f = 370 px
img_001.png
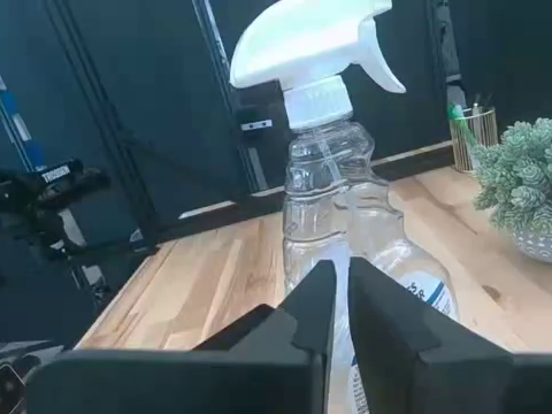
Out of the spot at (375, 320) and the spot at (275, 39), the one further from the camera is the spot at (275, 39).
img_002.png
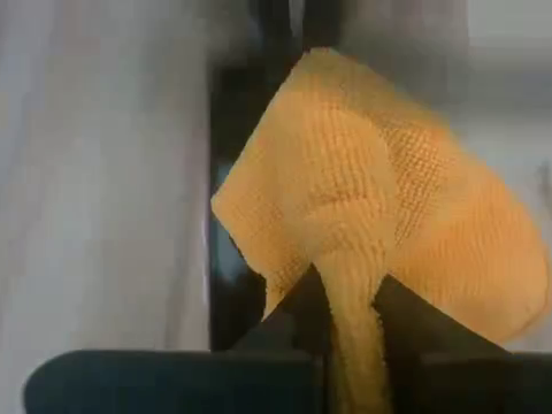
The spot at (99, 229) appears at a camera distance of 166 millimetres.
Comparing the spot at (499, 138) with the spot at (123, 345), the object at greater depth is the spot at (499, 138).
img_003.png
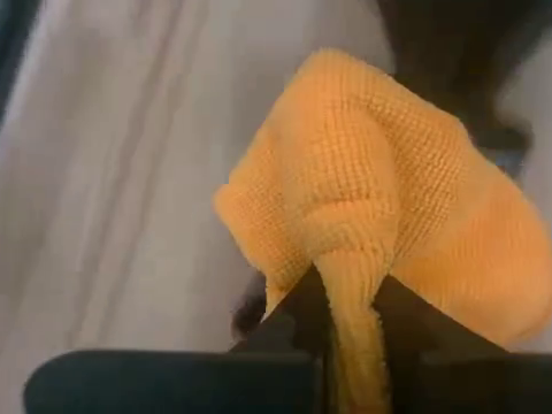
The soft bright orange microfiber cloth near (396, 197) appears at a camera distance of 93 millimetres.
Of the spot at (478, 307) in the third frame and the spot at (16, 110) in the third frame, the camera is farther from the spot at (16, 110) in the third frame.
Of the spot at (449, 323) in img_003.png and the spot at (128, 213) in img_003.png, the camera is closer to the spot at (449, 323) in img_003.png.
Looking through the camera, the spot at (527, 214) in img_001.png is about 323 millimetres away.
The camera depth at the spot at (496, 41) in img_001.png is 604 millimetres.
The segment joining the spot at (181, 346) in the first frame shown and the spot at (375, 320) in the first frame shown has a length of 397 millimetres.
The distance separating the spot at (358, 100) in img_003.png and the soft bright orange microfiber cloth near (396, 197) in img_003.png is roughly 28 millimetres.
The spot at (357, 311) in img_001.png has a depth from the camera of 88 millimetres.
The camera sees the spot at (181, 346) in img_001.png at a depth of 426 millimetres.
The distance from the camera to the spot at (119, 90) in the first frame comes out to 726 millimetres.
